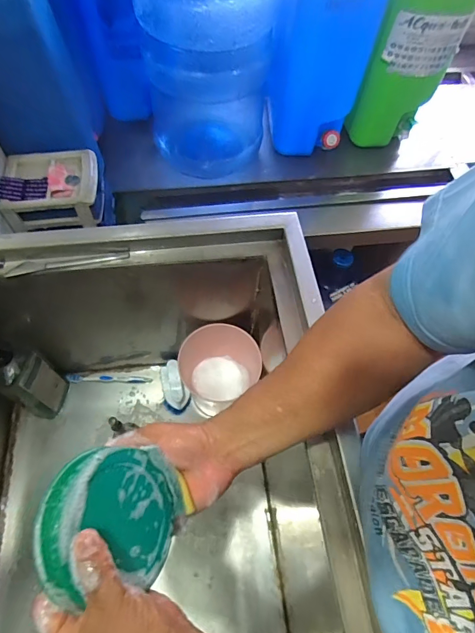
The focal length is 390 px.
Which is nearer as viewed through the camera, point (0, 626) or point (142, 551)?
point (142, 551)

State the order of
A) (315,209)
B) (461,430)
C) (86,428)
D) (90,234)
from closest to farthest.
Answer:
(461,430)
(90,234)
(86,428)
(315,209)

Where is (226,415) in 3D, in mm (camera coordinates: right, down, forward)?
(-11, 97, 379)

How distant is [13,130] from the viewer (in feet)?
2.24

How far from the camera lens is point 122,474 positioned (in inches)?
13.14

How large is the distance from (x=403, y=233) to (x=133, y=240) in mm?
655

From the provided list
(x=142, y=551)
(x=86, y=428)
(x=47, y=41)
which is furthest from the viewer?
(x=86, y=428)

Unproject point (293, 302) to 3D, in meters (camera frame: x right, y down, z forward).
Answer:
(0.074, -0.018, 0.521)

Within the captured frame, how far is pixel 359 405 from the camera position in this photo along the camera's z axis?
35.4cm

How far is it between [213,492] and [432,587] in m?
0.19

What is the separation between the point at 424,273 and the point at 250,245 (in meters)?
0.31

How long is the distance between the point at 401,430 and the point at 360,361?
0.226ft

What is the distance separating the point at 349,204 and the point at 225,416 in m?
0.70

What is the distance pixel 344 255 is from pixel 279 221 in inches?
19.38

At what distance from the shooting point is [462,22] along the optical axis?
776mm

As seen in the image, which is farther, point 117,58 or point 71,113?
point 117,58

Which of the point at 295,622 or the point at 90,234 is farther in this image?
the point at 295,622

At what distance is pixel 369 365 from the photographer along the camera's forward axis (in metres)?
0.34

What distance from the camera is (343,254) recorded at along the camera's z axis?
3.297 ft

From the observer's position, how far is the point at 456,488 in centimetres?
24.8

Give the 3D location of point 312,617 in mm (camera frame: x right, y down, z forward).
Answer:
(127, 515, 670)

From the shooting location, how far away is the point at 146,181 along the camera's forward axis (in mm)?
1000

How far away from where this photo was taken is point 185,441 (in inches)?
14.45
